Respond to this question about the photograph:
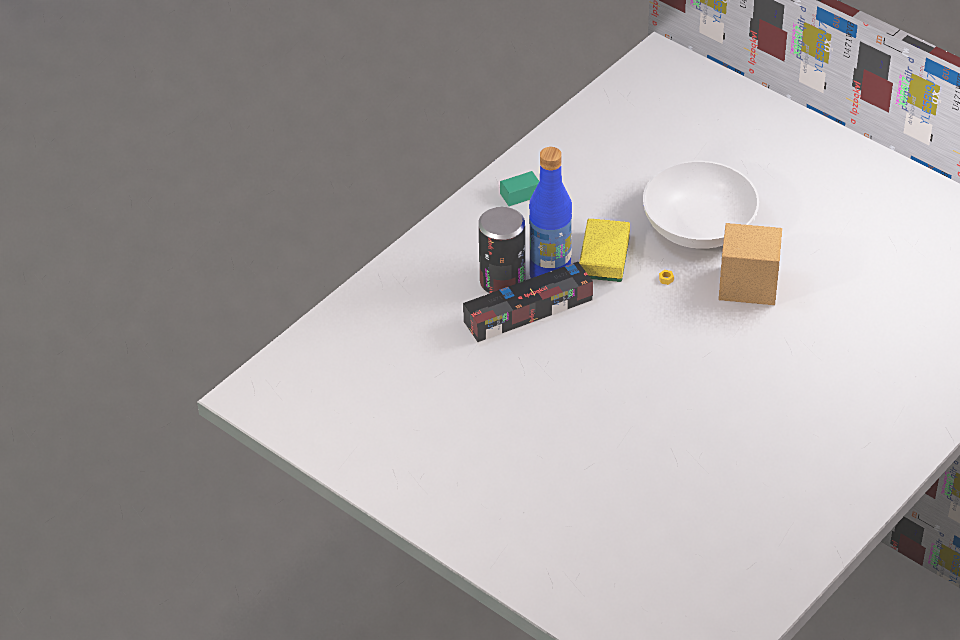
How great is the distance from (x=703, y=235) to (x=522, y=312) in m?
0.321

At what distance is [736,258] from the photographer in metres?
3.246

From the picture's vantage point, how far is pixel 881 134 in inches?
138.70

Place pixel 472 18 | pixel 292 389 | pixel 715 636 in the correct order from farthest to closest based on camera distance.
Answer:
pixel 472 18, pixel 292 389, pixel 715 636

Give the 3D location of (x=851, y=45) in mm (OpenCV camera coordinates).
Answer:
(553, -409, 3457)

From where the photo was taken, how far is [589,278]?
329.0cm

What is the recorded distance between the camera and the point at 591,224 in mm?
3380

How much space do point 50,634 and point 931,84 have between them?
177.0cm

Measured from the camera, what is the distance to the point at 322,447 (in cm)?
313.1

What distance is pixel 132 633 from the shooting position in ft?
13.145

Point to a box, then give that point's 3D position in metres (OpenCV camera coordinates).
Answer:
(527, 301), at (0.067, -0.026, 3.261)

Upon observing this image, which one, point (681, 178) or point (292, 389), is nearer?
point (292, 389)

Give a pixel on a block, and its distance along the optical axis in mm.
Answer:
(518,188), 3440 mm

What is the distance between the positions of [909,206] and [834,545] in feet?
2.170

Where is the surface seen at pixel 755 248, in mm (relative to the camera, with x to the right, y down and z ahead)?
(387, -100, 3257)

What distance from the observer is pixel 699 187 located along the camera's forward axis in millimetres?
3451

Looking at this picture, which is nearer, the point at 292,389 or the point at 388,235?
the point at 292,389

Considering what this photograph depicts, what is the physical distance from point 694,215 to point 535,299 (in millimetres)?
316

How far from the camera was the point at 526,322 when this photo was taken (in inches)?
129.15
